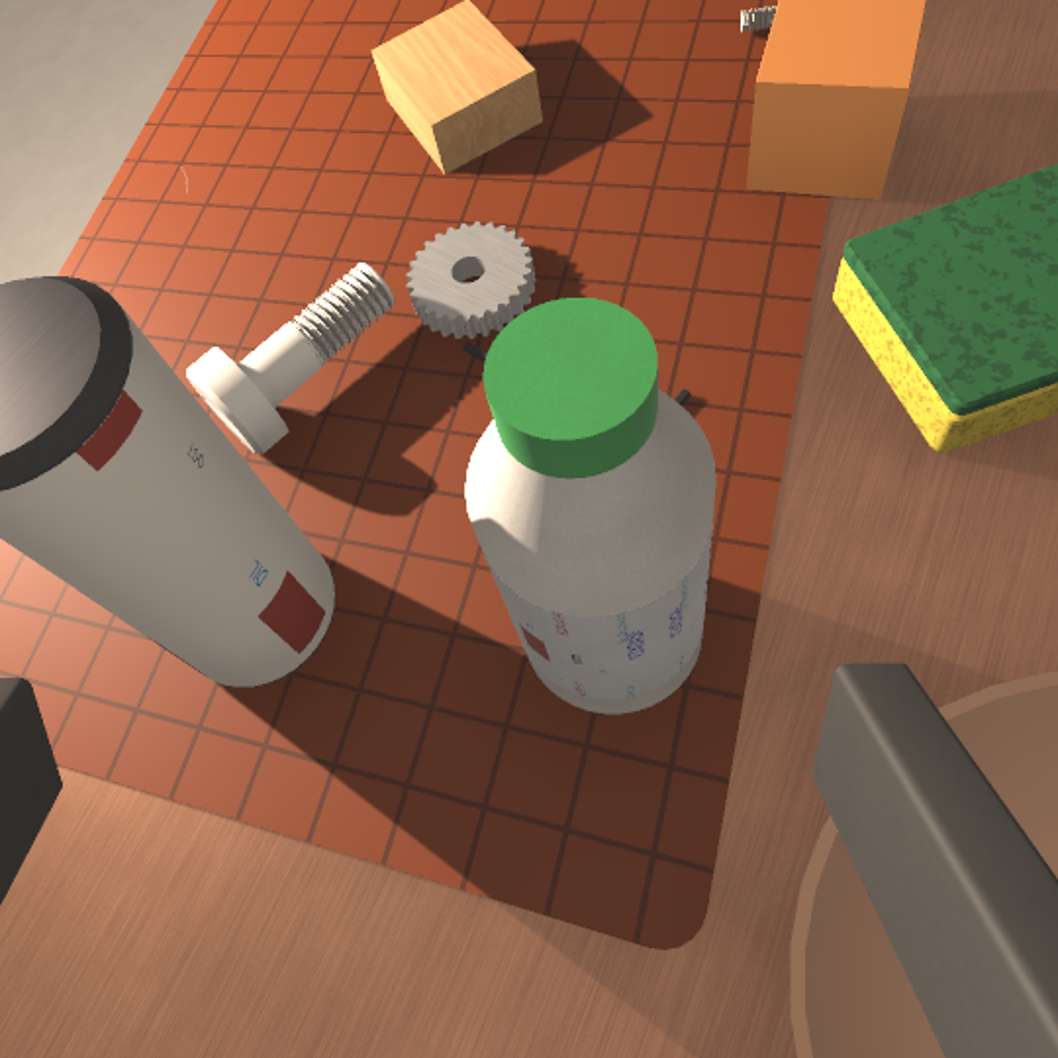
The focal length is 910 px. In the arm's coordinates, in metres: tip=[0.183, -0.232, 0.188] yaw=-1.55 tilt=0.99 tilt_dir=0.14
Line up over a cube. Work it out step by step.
Cube: at (833, 95)
Spot straight below the gripper: (573, 880)
Error right in the picture ≈ 0.103 m
Error up in the picture ≈ 0.227 m
Picture right, in the arm's axes = (cos(yaw), sin(yaw)) = (cos(-1.55), sin(-1.55)) = (0.021, -1.000)
Picture up, in the arm's axes = (-sin(yaw), cos(yaw)) = (1.000, 0.021)
Move = error right * picture right + error up * picture up = 0.103 * (0.021, -1.000) + 0.227 * (1.000, 0.021) = (0.229, -0.098) m
Goal = tip + move = (0.183, -0.232) + (0.229, -0.098) = (0.412, -0.330) m
Distance to move = sqrt(0.229^2 + (-0.098)^2) = 0.249 m
Lined up already (within 0.02 m)? 0.249 >= 0.02, so no
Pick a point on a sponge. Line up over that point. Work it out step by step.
Sponge: at (1013, 294)
Spot straight below the gripper: (573, 880)
Error right in the picture ≈ 0.140 m
Error up in the picture ≈ 0.151 m
Picture right, in the arm's axes = (cos(yaw), sin(yaw)) = (cos(-1.55), sin(-1.55)) = (0.021, -1.000)
Picture up, in the arm's axes = (-sin(yaw), cos(yaw)) = (1.000, 0.021)
Move = error right * picture right + error up * picture up = 0.140 * (0.021, -1.000) + 0.151 * (1.000, 0.021) = (0.154, -0.137) m
Goal = tip + move = (0.183, -0.232) + (0.154, -0.137) = (0.337, -0.369) m
Distance to move = sqrt(0.154^2 + (-0.137)^2) = 0.206 m
Lined up already (within 0.02 m)? 0.206 >= 0.02, so no
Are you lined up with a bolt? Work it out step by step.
Bolt: at (288, 357)
Spot straight below the gripper: (573, 880)
Error right in the picture ≈ -0.082 m
Error up in the picture ≈ 0.167 m
Picture right, in the arm's axes = (cos(yaw), sin(yaw)) = (cos(-1.55), sin(-1.55)) = (0.021, -1.000)
Picture up, in the arm's axes = (-sin(yaw), cos(yaw)) = (1.000, 0.021)
Move = error right * picture right + error up * picture up = -0.082 * (0.021, -1.000) + 0.167 * (1.000, 0.021) = (0.165, 0.086) m
Goal = tip + move = (0.183, -0.232) + (0.165, 0.086) = (0.348, -0.146) m
Distance to move = sqrt(0.165^2 + 0.086^2) = 0.186 m
Lined up (within 0.02 m)? 0.186 >= 0.02, so no
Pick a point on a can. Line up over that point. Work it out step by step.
Can: at (110, 477)
Spot straight below the gripper: (573, 880)
Error right in the picture ≈ -0.077 m
Error up in the picture ≈ 0.067 m
Picture right, in the arm's axes = (cos(yaw), sin(yaw)) = (cos(-1.55), sin(-1.55)) = (0.021, -1.000)
Picture up, in the arm's axes = (-sin(yaw), cos(yaw)) = (1.000, 0.021)
Move = error right * picture right + error up * picture up = -0.077 * (0.021, -1.000) + 0.067 * (1.000, 0.021) = (0.065, 0.078) m
Goal = tip + move = (0.183, -0.232) + (0.065, 0.078) = (0.248, -0.154) m
Distance to move = sqrt(0.065^2 + 0.078^2) = 0.102 m
Lined up already (within 0.02 m)? 0.102 >= 0.02, so no
